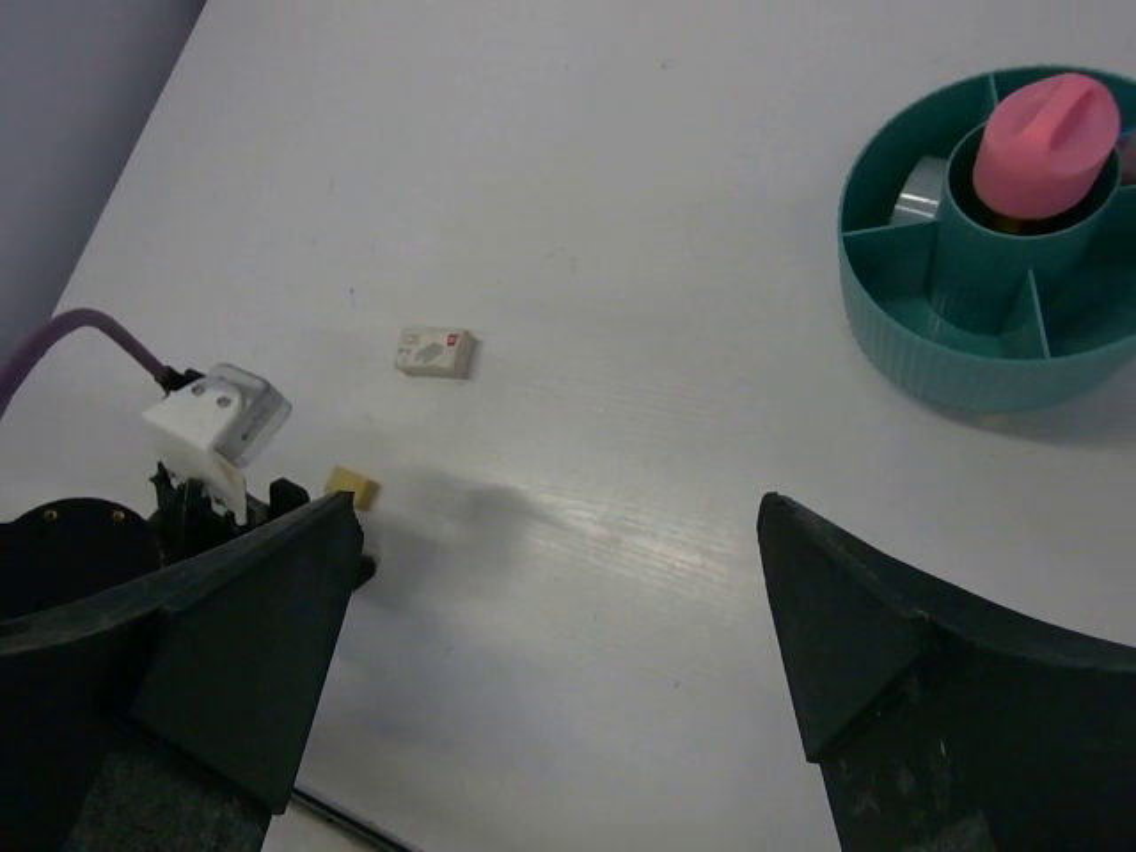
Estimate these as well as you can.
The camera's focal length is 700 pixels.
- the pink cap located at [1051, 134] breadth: 4.3 cm.
